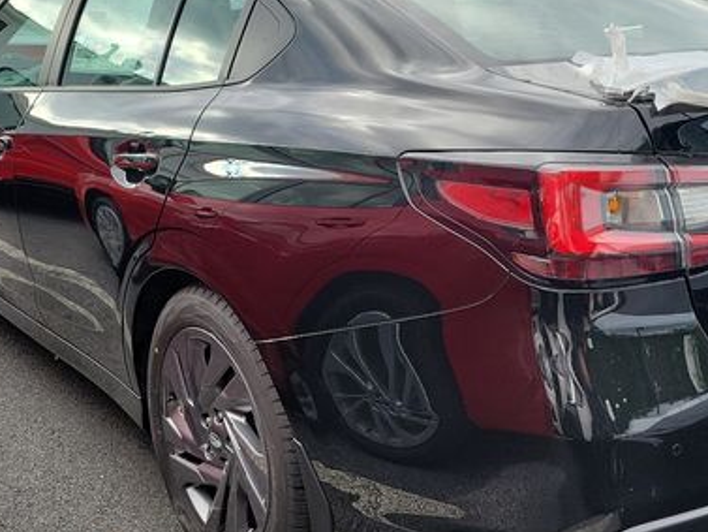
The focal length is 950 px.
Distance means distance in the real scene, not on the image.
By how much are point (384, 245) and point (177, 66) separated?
104 centimetres

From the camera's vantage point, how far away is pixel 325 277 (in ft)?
6.14

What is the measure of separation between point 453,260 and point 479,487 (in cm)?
41

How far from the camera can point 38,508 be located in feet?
9.35

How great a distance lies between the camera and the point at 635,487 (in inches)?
59.7

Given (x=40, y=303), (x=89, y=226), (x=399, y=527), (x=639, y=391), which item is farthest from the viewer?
(x=40, y=303)

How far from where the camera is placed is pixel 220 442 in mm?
2375

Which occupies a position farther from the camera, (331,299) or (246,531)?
(246,531)

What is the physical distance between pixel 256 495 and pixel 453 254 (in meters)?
0.89

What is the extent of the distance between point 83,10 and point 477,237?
194cm

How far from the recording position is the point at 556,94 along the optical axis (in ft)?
5.43

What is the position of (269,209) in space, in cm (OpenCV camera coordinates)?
(-17, -12, 200)

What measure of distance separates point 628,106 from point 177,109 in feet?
3.93

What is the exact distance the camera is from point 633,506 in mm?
1520

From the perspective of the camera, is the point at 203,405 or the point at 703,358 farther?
the point at 203,405

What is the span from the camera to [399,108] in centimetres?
184

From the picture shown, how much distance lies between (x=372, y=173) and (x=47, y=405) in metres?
2.22

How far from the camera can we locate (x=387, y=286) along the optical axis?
1745mm

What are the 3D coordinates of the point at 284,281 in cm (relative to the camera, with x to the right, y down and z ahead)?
(-14, 3, 196)

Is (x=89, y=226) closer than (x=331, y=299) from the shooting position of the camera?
No

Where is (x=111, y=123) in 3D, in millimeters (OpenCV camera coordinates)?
(-637, -379, 2585)

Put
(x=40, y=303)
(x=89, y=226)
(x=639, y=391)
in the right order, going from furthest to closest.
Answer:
(x=40, y=303) → (x=89, y=226) → (x=639, y=391)

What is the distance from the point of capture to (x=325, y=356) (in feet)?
6.24
